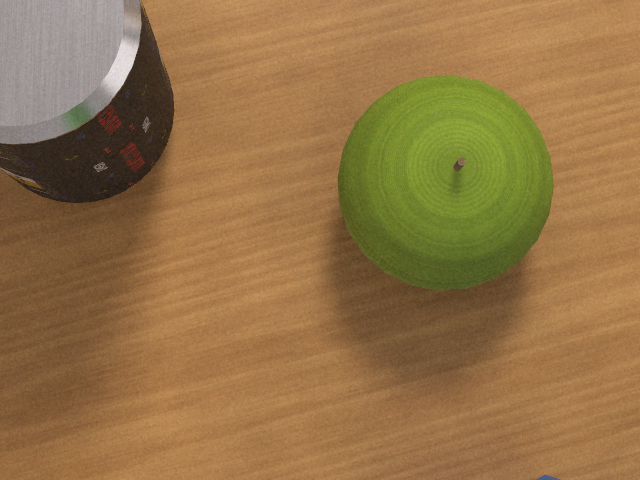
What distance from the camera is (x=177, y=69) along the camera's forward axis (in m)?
0.48

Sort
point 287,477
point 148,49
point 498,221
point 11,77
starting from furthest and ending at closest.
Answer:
point 287,477 → point 498,221 → point 148,49 → point 11,77

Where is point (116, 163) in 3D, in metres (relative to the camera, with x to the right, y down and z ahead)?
(-0.063, -0.024, 0.427)

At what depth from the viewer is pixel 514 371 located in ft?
1.56

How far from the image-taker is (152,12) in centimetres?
48.5

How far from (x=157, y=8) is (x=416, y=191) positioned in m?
0.13

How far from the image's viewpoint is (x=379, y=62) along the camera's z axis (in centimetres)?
48.5

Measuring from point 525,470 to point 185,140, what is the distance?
0.16 m

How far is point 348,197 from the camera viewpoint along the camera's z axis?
43.4cm

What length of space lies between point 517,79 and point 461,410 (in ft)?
0.39

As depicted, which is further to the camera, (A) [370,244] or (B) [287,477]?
(B) [287,477]

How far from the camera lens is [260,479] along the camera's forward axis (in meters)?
0.47

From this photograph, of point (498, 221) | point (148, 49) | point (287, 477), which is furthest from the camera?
point (287, 477)

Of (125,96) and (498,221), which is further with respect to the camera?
(498,221)

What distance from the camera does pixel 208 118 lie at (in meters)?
0.48

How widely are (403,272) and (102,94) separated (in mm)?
123

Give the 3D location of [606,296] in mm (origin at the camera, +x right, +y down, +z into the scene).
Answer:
(100, 20, 479)

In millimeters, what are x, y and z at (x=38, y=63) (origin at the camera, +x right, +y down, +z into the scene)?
(-74, -46, 358)

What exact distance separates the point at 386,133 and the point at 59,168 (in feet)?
0.33

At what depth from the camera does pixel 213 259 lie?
0.48m

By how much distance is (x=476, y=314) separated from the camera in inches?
18.77

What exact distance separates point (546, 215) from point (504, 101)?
0.04m

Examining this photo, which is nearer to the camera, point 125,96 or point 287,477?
point 125,96
